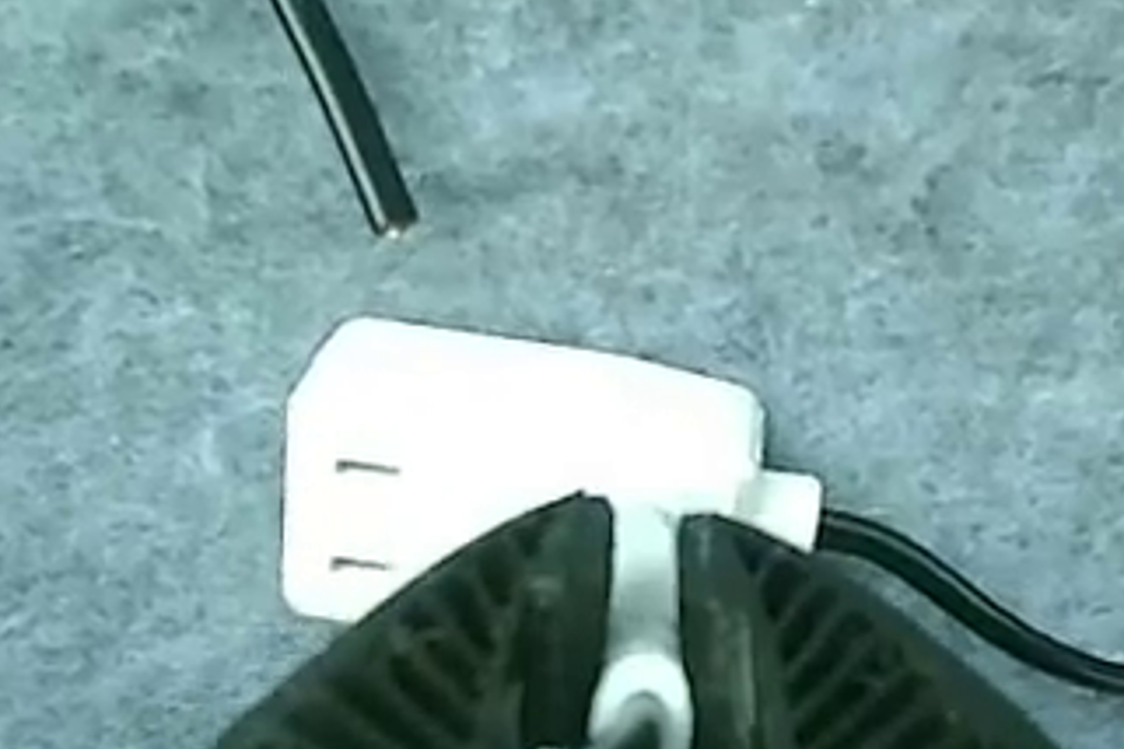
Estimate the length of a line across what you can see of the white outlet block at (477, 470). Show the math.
True size ≈ 5.0 cm
Opposite edges: (285, 470), (761, 470)
Apparent size = 761 - 285 = 476 px
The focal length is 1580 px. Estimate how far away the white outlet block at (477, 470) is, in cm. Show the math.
Depth = focal length × true size / apparent size = 1580 × 5.0 / 476 = 16.6 cm
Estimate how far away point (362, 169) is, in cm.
15.8
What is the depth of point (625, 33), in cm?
16.3
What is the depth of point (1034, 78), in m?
0.162
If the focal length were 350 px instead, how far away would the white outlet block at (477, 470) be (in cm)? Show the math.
Depth = focal length × true size / apparent size = 350 × 5.0 / 476 = 3.7 cm
